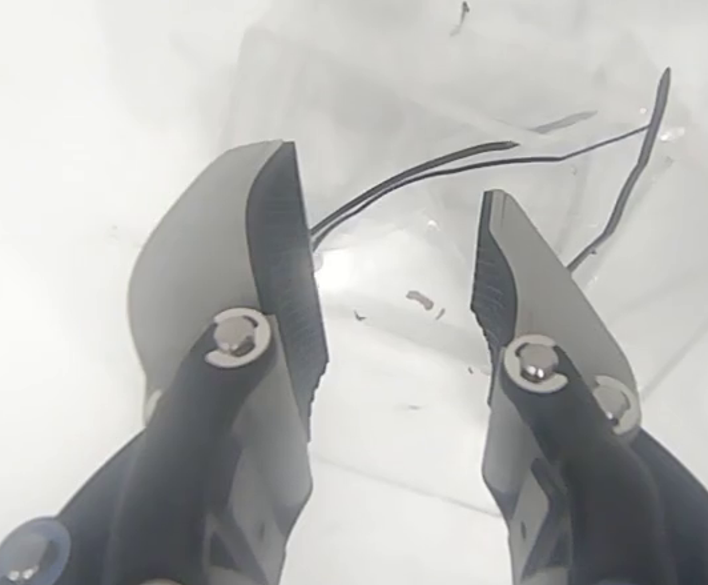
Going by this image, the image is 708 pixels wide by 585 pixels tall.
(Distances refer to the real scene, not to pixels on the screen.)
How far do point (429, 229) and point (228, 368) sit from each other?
0.269 ft

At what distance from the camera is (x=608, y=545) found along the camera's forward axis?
7.0 centimetres

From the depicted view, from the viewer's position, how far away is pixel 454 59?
130 millimetres

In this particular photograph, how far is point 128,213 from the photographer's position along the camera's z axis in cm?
17.1

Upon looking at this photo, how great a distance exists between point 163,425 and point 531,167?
0.10m

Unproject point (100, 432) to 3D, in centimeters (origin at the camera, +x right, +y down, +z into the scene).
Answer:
(-8.9, 4.9, 23.5)

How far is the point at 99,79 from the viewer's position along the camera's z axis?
147 millimetres

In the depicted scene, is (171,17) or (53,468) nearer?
(171,17)

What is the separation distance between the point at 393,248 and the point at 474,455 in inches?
3.32

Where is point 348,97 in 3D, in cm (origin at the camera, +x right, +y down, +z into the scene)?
(-0.1, -4.4, 14.0)

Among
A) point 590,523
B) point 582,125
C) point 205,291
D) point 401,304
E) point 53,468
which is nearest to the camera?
point 590,523

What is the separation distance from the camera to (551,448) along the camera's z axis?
8.0 cm

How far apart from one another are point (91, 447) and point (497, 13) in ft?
0.67

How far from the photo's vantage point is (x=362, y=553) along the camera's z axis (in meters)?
0.26

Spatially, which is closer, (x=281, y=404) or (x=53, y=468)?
(x=281, y=404)

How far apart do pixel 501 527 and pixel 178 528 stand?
0.18 metres

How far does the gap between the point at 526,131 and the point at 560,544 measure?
92mm

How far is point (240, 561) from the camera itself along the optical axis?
0.261ft

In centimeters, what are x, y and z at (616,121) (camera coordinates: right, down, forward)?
(5.8, -3.7, 13.3)

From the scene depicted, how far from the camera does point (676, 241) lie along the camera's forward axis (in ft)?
0.49

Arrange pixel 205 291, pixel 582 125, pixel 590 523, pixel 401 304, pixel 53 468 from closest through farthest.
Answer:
pixel 590 523 < pixel 205 291 < pixel 582 125 < pixel 401 304 < pixel 53 468

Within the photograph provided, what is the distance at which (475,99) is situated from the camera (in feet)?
0.44

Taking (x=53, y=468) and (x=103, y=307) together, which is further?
(x=53, y=468)
